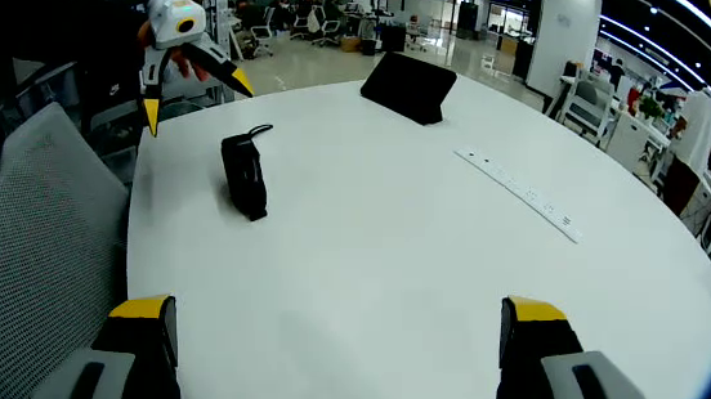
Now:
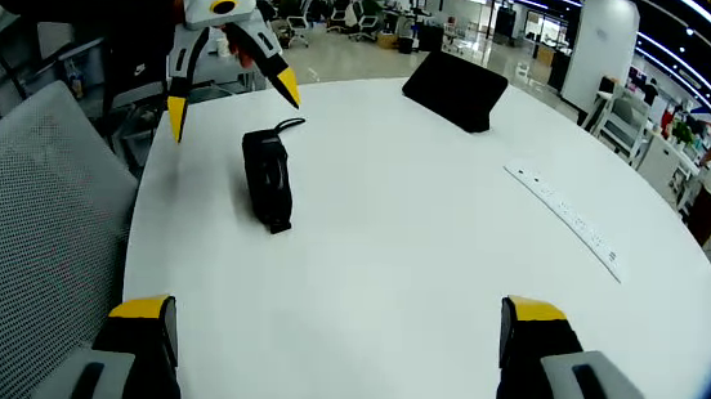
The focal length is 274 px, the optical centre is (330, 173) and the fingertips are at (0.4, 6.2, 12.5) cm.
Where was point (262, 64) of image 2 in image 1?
[218, 74]
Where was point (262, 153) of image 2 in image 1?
[238, 154]
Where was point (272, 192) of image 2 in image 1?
[249, 184]
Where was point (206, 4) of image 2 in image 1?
[173, 23]
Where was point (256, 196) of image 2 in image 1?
[237, 191]
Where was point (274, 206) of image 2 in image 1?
[252, 201]
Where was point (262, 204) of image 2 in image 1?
[241, 197]
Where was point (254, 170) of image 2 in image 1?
[232, 168]
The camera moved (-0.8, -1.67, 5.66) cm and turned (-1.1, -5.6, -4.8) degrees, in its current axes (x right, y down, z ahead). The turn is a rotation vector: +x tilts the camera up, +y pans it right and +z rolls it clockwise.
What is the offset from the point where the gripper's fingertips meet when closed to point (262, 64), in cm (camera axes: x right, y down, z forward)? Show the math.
In image 1: (218, 74)
Lens distortion: too large to triangulate
Estimated depth: about 29.3 cm
Right of the camera: about -7.9 cm
Down from the camera: about -12.5 cm
From the fingertips = (right, down, depth) - fingertips = (-7.9, -12.5, 29.3) - (0.4, 6.2, 12.5) = (-8.3, -18.7, 16.8) cm
Is that point where the fingertips would close? no
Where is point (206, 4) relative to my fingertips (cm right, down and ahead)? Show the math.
In image 1: (173, 23)
Lens distortion: too large to triangulate
Estimated depth: about 20.6 cm
Right of the camera: about -11.8 cm
Down from the camera: about -16.1 cm
From the fingertips = (right, down, depth) - fingertips = (-11.8, -16.1, 20.6) - (0.4, 6.2, 12.5) = (-12.2, -22.3, 8.1) cm
Is that point where the fingertips would close? no
